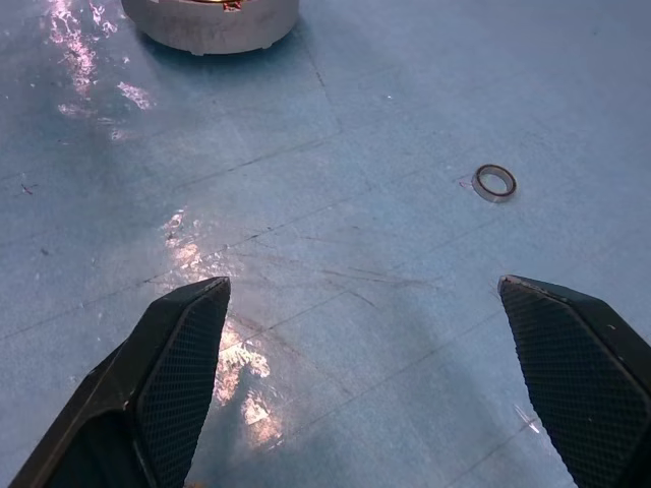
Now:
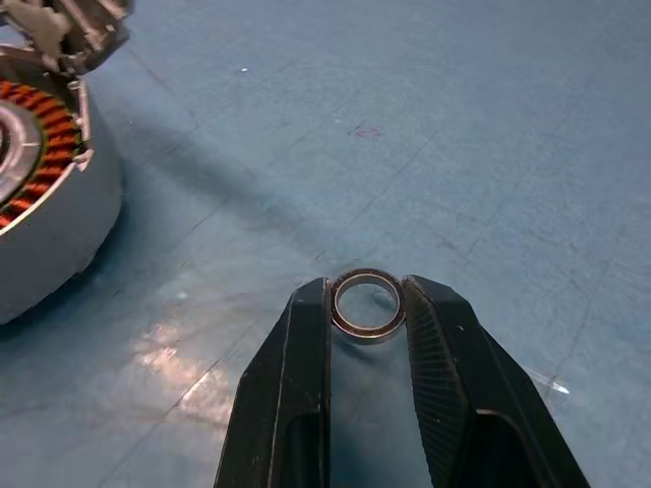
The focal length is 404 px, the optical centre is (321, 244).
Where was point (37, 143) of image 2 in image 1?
moved
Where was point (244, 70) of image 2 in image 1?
[389, 98]
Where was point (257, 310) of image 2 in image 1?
[344, 286]
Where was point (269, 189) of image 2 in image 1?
[378, 202]
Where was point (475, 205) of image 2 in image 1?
[529, 274]
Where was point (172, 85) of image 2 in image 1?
[331, 92]
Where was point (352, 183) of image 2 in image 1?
[441, 221]
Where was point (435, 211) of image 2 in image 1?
[496, 267]
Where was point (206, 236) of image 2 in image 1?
[324, 220]
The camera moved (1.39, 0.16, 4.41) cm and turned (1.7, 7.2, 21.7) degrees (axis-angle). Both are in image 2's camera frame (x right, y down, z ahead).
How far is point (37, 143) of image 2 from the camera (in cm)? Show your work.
In image 1: it moved, so can't triangulate
Depth by eye ≈ 11.4 cm
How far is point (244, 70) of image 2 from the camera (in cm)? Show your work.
In image 1: (389, 98)
Lens distortion: small
Corrected for the turn = (389, 98) rotated by (-1.7, -7.2, -21.7) degrees = (283, 107)
Shift in x = 283 − 244 = 39 px
Pixels from centre = 283 − 321 = -38 px
Depth = (focal length × move right − pixels from centre × move ahead) ÷ shift = (404 × 1.39 − (-38) × 4.41) ÷ 39 = (561.56 − (-167.58)) ÷ 39 = 729.14 ÷ 39 = 18.7 cm
